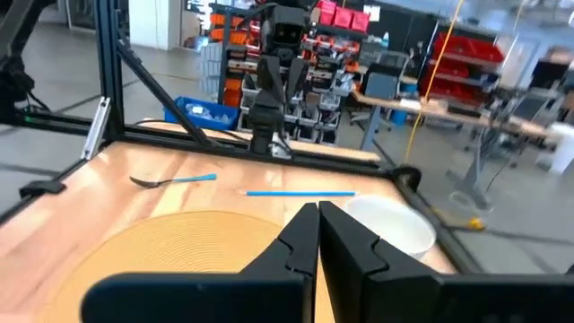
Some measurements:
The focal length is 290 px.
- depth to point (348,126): 3.8m.
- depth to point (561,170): 3.7m.
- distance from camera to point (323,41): 2.1m.
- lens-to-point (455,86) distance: 4.2m.
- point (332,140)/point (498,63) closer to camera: Point (332,140).
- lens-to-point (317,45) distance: 2.1m.
